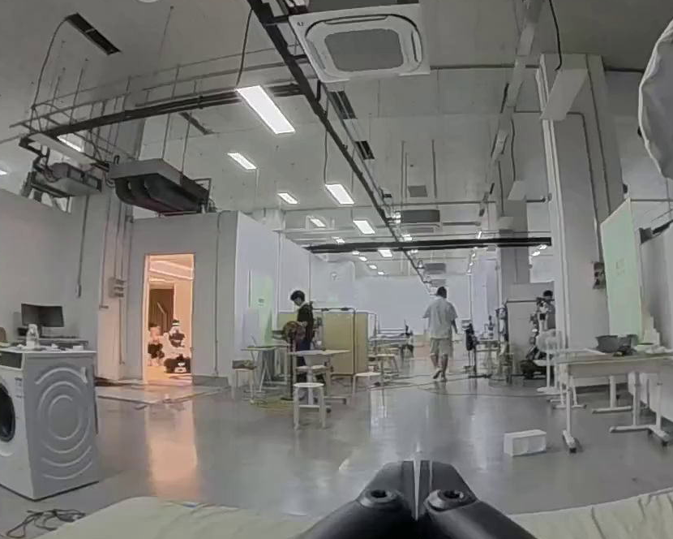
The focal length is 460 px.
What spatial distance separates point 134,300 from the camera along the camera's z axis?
769.9cm

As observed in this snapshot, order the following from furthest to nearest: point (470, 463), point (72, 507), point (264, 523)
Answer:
point (470, 463)
point (72, 507)
point (264, 523)

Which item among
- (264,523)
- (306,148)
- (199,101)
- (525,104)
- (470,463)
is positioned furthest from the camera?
(306,148)

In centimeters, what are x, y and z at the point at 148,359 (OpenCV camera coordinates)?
(-323.7, 150.5, 748.4)

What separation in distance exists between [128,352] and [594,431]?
7.12 meters

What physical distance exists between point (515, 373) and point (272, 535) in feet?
22.31

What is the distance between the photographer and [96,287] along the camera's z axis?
720.3 cm

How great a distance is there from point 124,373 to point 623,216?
7.72 meters

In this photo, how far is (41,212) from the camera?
6.91 metres

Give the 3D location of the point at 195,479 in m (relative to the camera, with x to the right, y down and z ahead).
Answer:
(-1.041, 1.460, 2.992)

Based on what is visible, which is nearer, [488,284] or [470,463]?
[470,463]

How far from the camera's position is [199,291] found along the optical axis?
7.61 m

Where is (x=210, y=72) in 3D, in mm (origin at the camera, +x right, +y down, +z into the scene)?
(-2038, -3003, 6656)

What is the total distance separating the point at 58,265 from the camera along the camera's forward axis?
23.639 ft

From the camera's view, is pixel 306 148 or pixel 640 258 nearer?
pixel 640 258

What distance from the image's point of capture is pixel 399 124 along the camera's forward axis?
8.60 meters

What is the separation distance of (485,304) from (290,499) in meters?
5.63

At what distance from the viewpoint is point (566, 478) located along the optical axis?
2517mm

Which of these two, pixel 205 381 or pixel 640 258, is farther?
pixel 205 381

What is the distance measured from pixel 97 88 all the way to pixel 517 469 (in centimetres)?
831.0

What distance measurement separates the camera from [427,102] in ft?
25.14

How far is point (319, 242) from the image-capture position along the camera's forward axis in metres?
8.44

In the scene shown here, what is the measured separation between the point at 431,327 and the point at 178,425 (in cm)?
427.4
